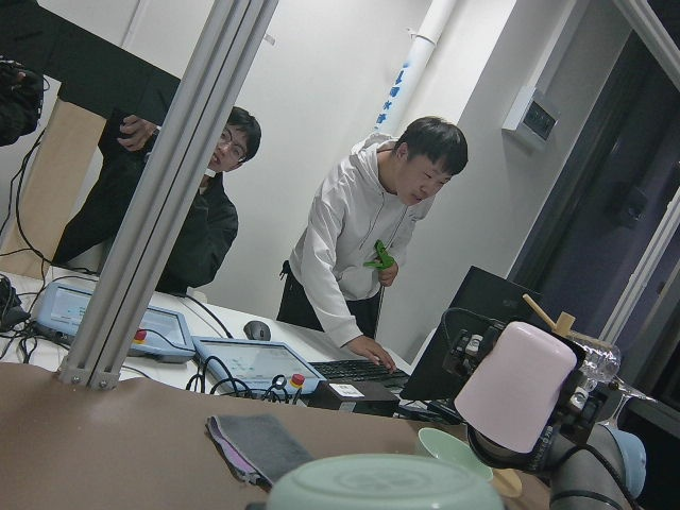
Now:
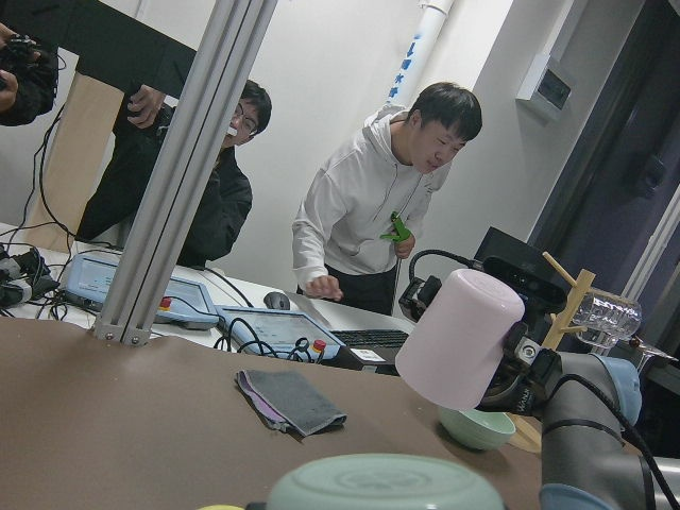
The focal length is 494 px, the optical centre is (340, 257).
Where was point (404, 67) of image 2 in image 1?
[392, 94]
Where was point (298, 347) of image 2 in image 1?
[274, 385]
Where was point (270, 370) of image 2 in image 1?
[243, 414]
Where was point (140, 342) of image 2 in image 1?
[108, 386]
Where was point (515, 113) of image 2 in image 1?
[501, 142]
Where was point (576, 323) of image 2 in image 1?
hidden
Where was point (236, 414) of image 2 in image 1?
[204, 465]
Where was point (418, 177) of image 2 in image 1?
[403, 209]
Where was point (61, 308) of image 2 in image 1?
[30, 341]
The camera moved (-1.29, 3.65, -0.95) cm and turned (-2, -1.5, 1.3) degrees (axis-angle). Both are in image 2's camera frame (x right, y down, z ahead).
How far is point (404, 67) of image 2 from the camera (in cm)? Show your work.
Same point in image 1: (392, 94)
Lens distortion: small
Corrected for the turn = (392, 94) rotated by (2, 1.5, -1.3) degrees = (402, 73)
Shift in y = 73 - 67 = 6 px, too small to triangulate
Depth by eye ≈ 262.0 cm
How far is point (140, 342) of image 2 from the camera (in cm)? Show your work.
Same point in image 1: (108, 386)
Lens distortion: small
Corrected for the turn = (108, 386) rotated by (2, 1.5, -1.3) degrees = (128, 371)
Shift in y = 371 - 342 = 29 px
Pixels from centre = 371 - 257 = 114 px
Depth = (focal length × move down - pixels from centre × move ahead) / shift = (494 × 3.65 - 114 × (-0.95)) / 29 = (1803.1 - (-108.3)) / 29 = 1911.4 / 29 = 65.9 cm
